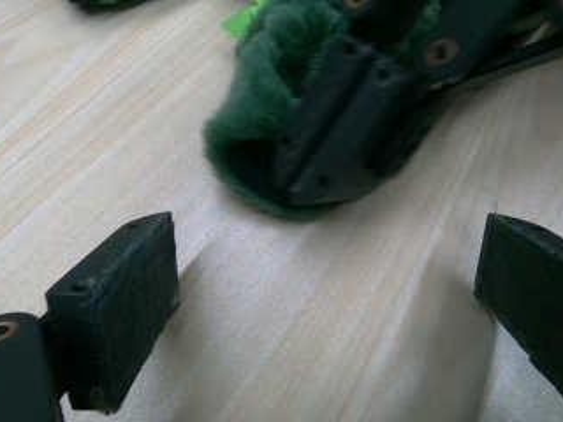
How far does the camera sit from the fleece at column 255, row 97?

around 97 millimeters

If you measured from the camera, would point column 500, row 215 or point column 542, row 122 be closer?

point column 500, row 215

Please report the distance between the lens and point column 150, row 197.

around 118 millimeters

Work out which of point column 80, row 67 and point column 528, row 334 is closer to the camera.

point column 528, row 334

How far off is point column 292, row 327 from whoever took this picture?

around 99 millimeters

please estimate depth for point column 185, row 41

around 151 millimeters

